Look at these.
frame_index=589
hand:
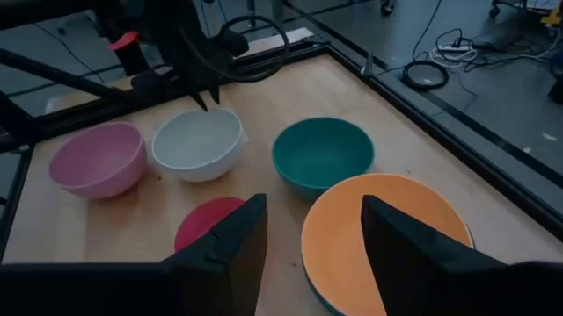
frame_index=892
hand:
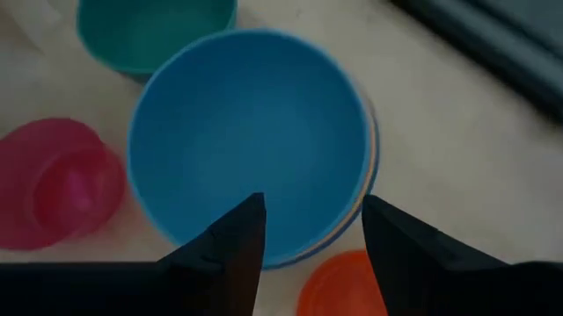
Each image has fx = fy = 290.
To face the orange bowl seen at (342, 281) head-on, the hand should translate 4.2 cm right and 13.9 cm down.
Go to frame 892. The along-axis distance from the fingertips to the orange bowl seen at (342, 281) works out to 10.7 cm.
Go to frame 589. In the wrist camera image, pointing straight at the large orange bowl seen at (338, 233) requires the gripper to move down.
